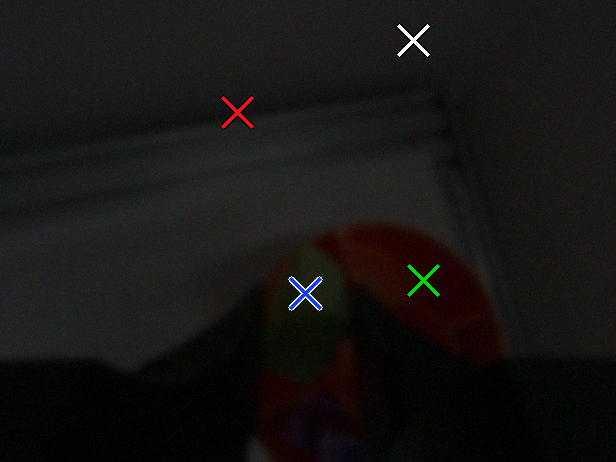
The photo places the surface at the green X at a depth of 26.7 cm.
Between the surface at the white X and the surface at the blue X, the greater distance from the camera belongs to the surface at the white X.
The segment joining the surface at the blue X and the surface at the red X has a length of 25.1 cm.
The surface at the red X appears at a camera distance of 33.3 cm.
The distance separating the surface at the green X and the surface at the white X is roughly 19.1 cm.
